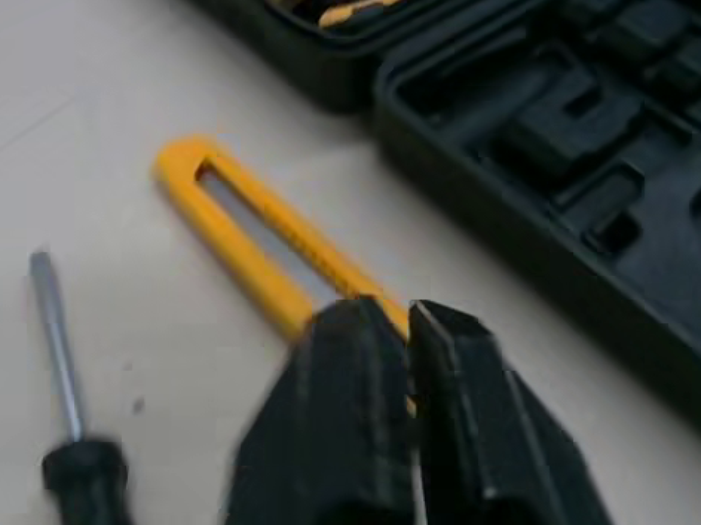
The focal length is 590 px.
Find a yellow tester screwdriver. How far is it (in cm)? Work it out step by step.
Location: (278, 257)
Opposite edges: (244, 288), (305, 221)
Size in the image = sqrt((305 - 244)^2 + (288 - 221)^2) = 91 px
Real size: about 3.2 cm
Distance from the camera = focal length * real size / size in the image = 590 * 3.2 / 91 = 20.7 cm
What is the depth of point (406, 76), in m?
0.21
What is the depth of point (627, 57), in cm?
22.3
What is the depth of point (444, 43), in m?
0.22
